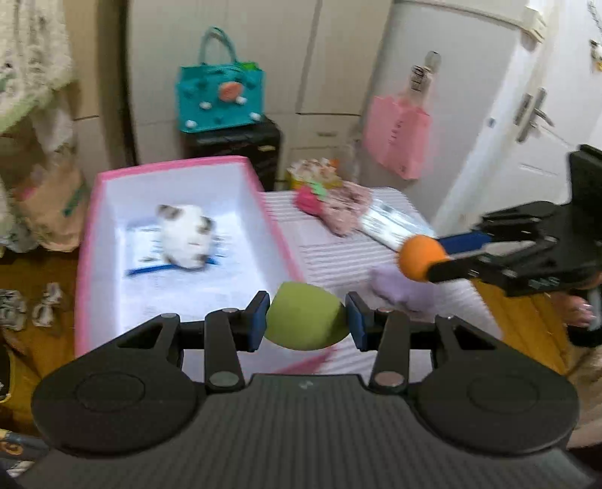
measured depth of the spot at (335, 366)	30cm
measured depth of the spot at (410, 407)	5cm
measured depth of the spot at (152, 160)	103cm
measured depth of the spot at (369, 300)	38cm
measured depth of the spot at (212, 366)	7cm
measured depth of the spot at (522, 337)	113cm
